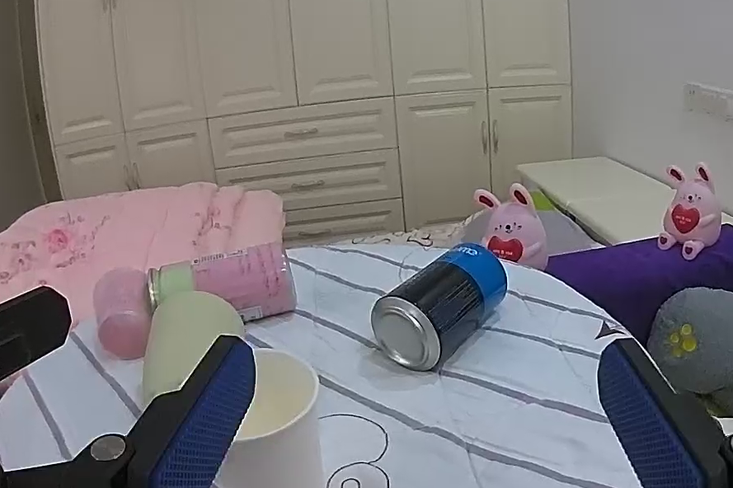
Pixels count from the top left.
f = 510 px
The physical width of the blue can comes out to 63 mm.
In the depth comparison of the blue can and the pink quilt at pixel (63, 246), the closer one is the blue can.
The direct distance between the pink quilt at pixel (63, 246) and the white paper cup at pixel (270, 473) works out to 1220 mm.
